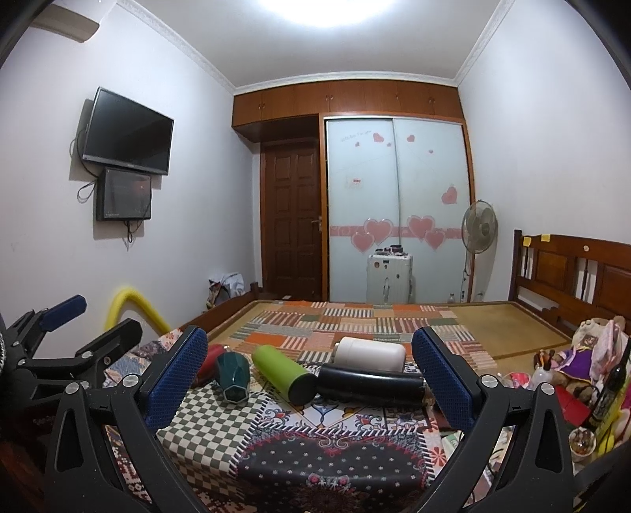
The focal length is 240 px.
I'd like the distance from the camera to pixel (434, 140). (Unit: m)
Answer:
~1.96 m
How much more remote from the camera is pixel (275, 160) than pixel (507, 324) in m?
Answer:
~1.97 m
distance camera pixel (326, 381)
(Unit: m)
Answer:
~0.38 m
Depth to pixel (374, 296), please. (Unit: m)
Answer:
~1.96 m
